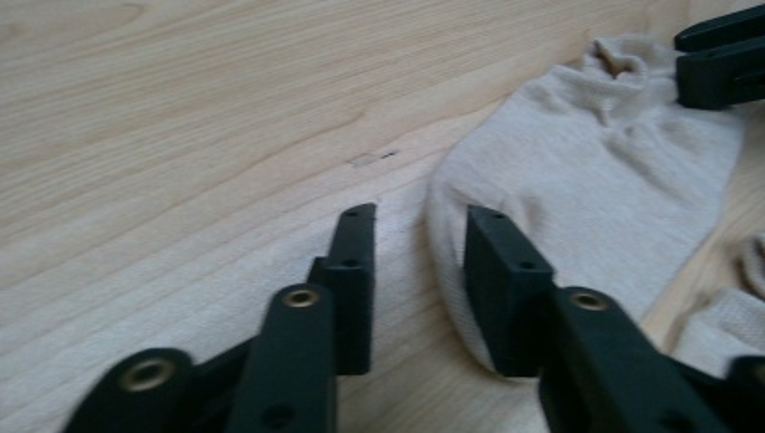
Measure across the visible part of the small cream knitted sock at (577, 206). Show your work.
True span ≈ 8.0 cm
Edge pixels: (489, 118), (660, 289)
Span in the image = √((660 - 489)² + (289 - 118)²) = 242 px
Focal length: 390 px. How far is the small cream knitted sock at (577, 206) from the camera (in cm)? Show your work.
Distance from the camera = focal length × true span / span in the image = 390 × 8.0 / 242 = 12.9 cm
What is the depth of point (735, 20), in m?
0.165
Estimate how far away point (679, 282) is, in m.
0.125
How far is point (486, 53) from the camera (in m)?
0.176
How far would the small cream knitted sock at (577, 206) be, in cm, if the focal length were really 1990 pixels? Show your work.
Distance from the camera = focal length × true span / span in the image = 1990 × 8.0 / 242 = 65.8 cm
